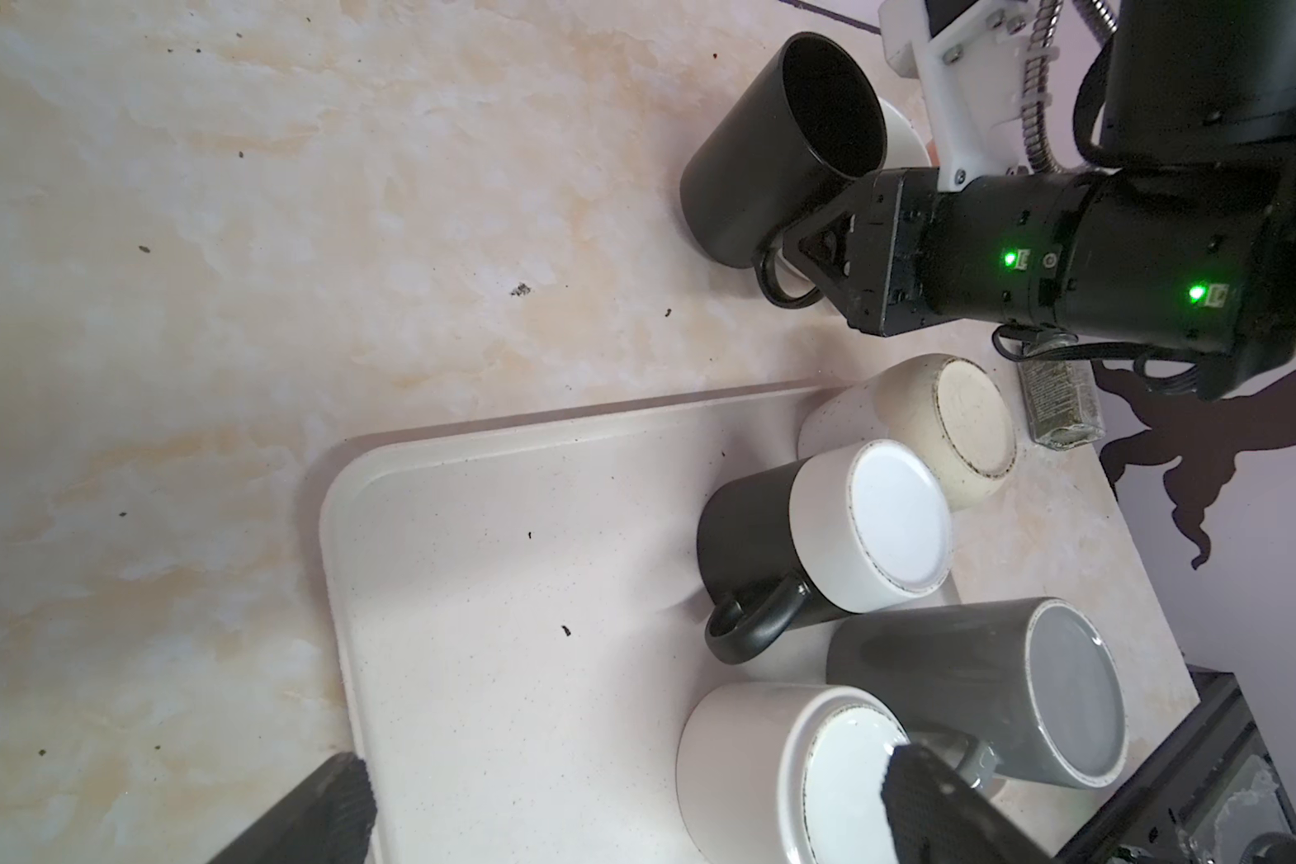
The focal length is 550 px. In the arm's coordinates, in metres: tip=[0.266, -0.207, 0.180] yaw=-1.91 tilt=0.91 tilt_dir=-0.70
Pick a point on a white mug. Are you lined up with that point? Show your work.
White mug: pixel (933, 403)
Going straight down, the gripper lands at: (455, 737)
Error right in the image ≈ 0.217 m
Error up in the image ≈ 0.150 m
Image right, in the arm's axes = (cos(yaw), sin(yaw)) = (cos(-1.91), sin(-1.91)) = (-0.333, -0.943)
Image up, in the arm's axes = (-sin(yaw), cos(yaw)) = (0.943, -0.333)
Move = error right × image right + error up × image up = 0.217 × (-0.333, -0.943) + 0.150 × (0.943, -0.333) = (0.069, -0.255) m
Target = tip + move = (0.266, -0.207) + (0.069, -0.255) = (0.335, -0.462) m
Distance to move = √(0.069² + (-0.255)²) = 0.264 m
Lined up (within 0.02 m)? 0.264 ≥ 0.02, so no
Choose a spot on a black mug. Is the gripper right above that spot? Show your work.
Black mug: pixel (801, 135)
Going straight down, the gripper lands at: (455, 737)
Error right in the image ≈ 0.129 m
Error up in the image ≈ 0.269 m
Image right, in the arm's axes = (cos(yaw), sin(yaw)) = (cos(-1.91), sin(-1.91)) = (-0.333, -0.943)
Image up, in the arm's axes = (-sin(yaw), cos(yaw)) = (0.943, -0.333)
Move = error right × image right + error up × image up = 0.129 × (-0.333, -0.943) + 0.269 × (0.943, -0.333) = (0.211, -0.211) m
Target = tip + move = (0.266, -0.207) + (0.211, -0.211) = (0.477, -0.418) m
Distance to move = √(0.211² + (-0.211)²) = 0.298 m
Lined up (within 0.02 m)? 0.298 ≥ 0.02, so no
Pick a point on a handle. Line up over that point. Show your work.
Handle: pixel (740, 634)
Going straight down, the gripper lands at: (455, 737)
Error right in the image ≈ 0.114 m
Error up in the image ≈ 0.039 m
Image right, in the arm's axes = (cos(yaw), sin(yaw)) = (cos(-1.91), sin(-1.91)) = (-0.333, -0.943)
Image up, in the arm's axes = (-sin(yaw), cos(yaw)) = (0.943, -0.333)
Move = error right × image right + error up × image up = 0.114 × (-0.333, -0.943) + 0.039 × (0.943, -0.333) = (-0.001, -0.120) m
Target = tip + move = (0.266, -0.207) + (-0.001, -0.120) = (0.265, -0.327) m
Distance to move = √((-0.001)² + (-0.120)²) = 0.120 m
Lined up before moving (within 0.02 m)? 0.120 ≥ 0.02, so no
